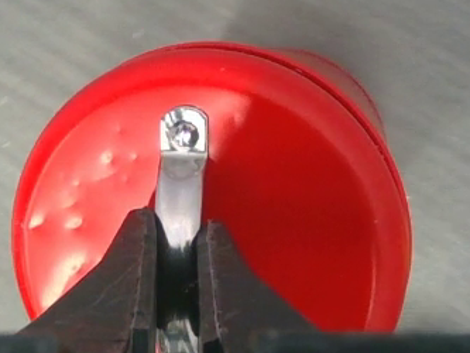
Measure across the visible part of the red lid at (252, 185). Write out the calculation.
Actual size: about 9.9 cm
Edges: (21, 175), (403, 192)
Apparent size = sqrt((403 - 21)^2 + (192 - 175)^2) = 382 px
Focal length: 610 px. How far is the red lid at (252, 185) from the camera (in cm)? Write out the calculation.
Depth = focal length * actual size / apparent size = 610 * 9.9 / 382 = 15.8 cm
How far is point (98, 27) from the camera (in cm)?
31.8
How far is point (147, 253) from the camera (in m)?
0.12
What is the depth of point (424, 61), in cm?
27.9
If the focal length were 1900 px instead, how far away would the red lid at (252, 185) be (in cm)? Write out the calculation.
Depth = focal length * actual size / apparent size = 1900 * 9.9 / 382 = 49.2 cm
